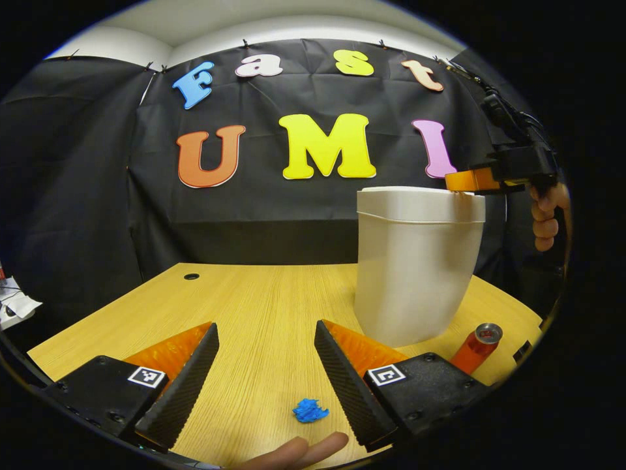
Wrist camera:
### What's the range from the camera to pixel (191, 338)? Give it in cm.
About 9.8 centimeters from the camera.

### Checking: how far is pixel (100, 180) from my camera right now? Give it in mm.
The depth is 432 millimeters.

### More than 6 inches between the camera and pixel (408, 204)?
Yes.

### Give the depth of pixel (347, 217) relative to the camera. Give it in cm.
The depth is 69.0 centimeters.

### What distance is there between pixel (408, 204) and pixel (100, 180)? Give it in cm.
approx 90.8 centimeters

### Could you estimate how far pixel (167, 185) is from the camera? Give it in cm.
I'd say 63.7 centimeters.

